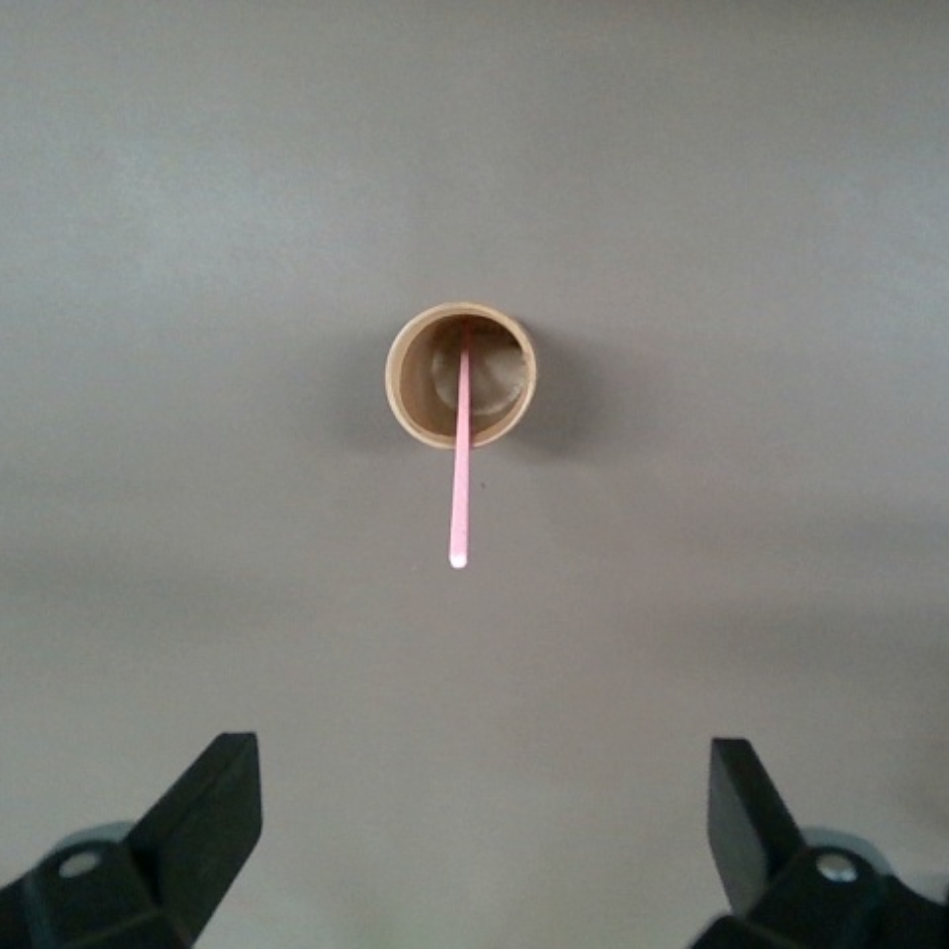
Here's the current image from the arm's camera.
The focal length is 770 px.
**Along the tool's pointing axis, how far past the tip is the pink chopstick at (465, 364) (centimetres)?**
33.5 centimetres

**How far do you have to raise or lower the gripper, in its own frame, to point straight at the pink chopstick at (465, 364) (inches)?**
3.7 inches up

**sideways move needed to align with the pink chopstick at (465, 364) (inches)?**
1.4 inches left

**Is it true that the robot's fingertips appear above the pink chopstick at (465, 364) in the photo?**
no

